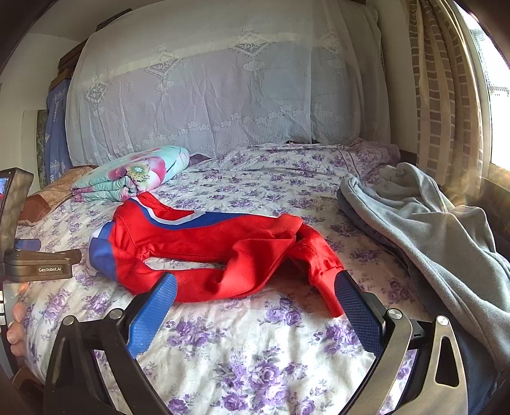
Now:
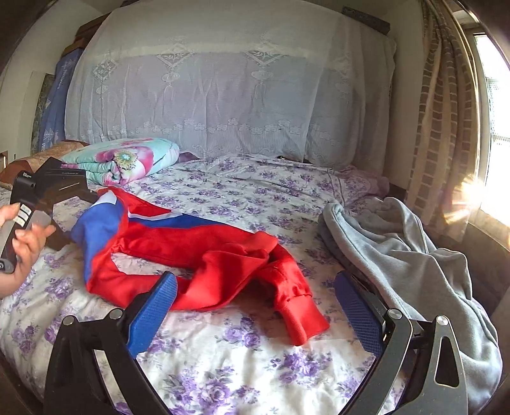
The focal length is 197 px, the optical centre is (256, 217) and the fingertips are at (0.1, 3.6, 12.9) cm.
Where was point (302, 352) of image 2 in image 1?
[342, 322]
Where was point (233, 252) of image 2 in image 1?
[261, 237]
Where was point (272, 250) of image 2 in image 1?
[298, 229]
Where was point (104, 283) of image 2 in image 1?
[137, 289]
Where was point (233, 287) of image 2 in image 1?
[266, 270]
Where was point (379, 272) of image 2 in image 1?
[403, 236]
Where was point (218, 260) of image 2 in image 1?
[248, 248]
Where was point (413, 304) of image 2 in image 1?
[441, 261]
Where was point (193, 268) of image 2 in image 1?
[225, 260]
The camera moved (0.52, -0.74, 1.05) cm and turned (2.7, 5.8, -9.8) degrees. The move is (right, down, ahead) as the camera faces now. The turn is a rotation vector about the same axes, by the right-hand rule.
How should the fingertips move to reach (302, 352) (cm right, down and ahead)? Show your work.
Match in image 1: (342, 322)
Lens distortion: too large to triangulate
Depth by eye ≈ 17.1 cm
Right of the camera ≈ 5.0 cm
Down from the camera ≈ 14.5 cm
From the fingertips = (right, down, depth) − fingertips = (5.0, 14.5, 17.1) − (0.1, 3.6, 12.9) = (4.9, 10.9, 4.2) cm
Would the fingertips close on that exact spot? no
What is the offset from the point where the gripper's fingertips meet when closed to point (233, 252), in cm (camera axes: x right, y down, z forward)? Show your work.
Match in image 1: (261, 237)
Lens distortion: small
Without the rotation = (261, 237) rotated by (-2.7, -5.8, 9.8) degrees = (237, 245)
Shift in y = 245 − 252 = -7 px, too small to triangulate
Depth by eye ≈ 27.6 cm
Right of the camera = (x − centre x) × depth / focal length = (233 − 256) × 27.6 / 197 = -3.2 cm
Down from the camera = (y − centre y) × depth / focal length = (252 − 217) × 27.6 / 197 = 4.9 cm
From the fingertips = (right, down, depth) − fingertips = (-3.2, 4.9, 27.6) − (0.1, 3.6, 12.9) = (-3.3, 1.3, 14.7) cm
Would the fingertips close on that exact spot? no
